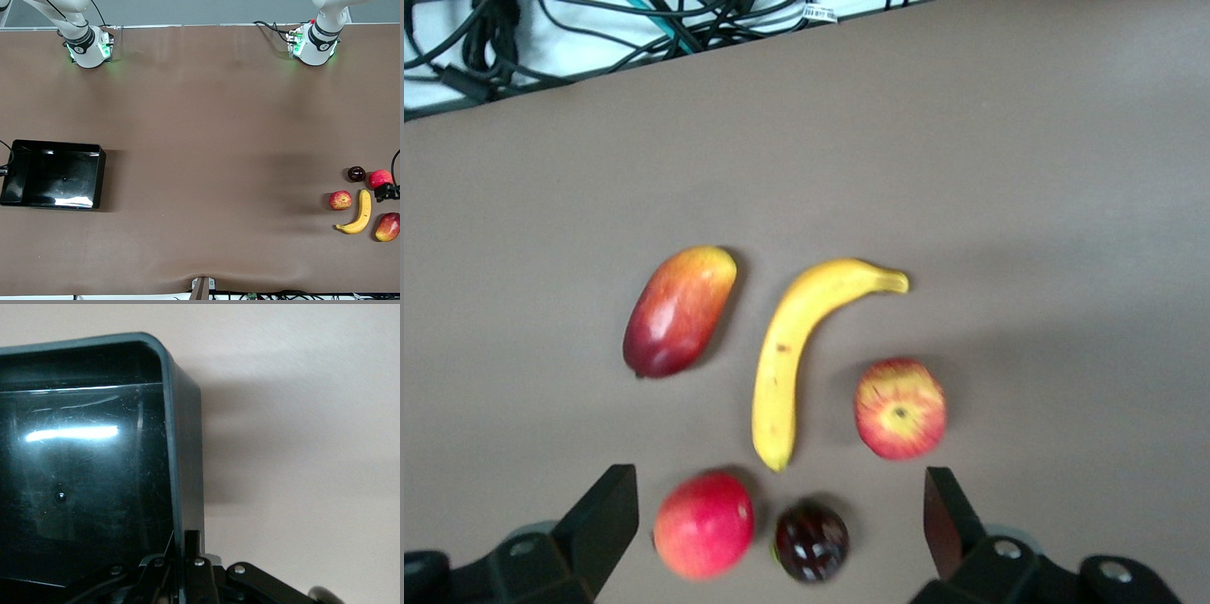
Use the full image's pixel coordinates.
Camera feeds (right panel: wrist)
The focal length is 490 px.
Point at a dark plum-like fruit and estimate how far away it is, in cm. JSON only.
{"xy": [809, 540], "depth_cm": 37.1}
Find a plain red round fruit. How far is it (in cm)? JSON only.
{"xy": [704, 524], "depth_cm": 36.8}
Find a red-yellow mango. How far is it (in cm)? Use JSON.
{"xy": [678, 311], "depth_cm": 37.1}
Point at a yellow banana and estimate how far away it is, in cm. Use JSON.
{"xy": [788, 346], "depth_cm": 37.8}
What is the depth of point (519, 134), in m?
0.437
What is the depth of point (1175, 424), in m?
0.382
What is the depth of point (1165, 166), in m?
0.374
